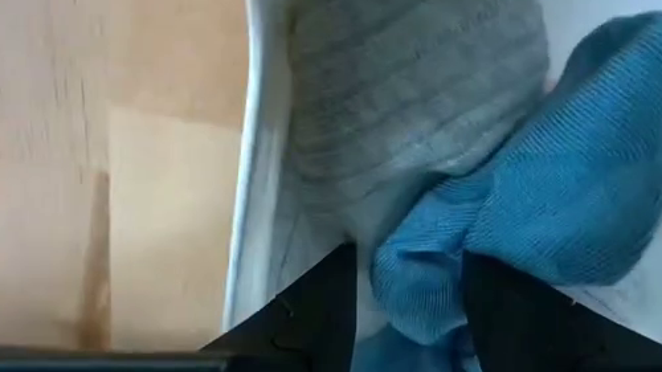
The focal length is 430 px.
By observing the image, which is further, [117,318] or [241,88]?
[117,318]

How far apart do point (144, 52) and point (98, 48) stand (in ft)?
0.04

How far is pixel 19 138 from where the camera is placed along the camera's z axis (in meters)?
0.13

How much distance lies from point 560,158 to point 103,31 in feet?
0.38

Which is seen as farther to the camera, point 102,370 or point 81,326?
point 81,326

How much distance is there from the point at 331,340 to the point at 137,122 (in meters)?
0.09

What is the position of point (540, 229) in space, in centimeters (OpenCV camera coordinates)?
(4.7, 1.0, 9.1)

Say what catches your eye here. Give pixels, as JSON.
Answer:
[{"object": "blue sock", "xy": [591, 178]}, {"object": "grey ribbed sock", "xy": [407, 84]}, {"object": "bin wall", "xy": [253, 150]}]

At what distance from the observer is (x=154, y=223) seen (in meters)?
0.15

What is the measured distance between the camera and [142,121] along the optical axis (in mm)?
128

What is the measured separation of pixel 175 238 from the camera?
0.15 m

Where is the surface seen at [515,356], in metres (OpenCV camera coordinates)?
(0.032, 0.029, 0.070)

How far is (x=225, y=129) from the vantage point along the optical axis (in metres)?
0.13

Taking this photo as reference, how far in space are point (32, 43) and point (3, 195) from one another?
0.167 ft

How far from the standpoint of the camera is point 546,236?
0.301 ft

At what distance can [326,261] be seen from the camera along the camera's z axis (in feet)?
0.29

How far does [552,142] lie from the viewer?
0.288ft

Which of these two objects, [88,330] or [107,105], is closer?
[107,105]
